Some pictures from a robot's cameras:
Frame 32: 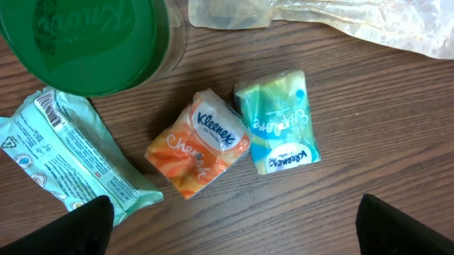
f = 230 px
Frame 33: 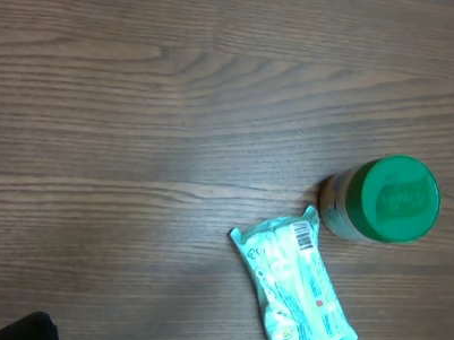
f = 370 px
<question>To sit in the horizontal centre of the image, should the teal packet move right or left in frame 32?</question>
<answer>Right</answer>
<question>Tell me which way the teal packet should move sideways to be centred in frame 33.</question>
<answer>Left</answer>
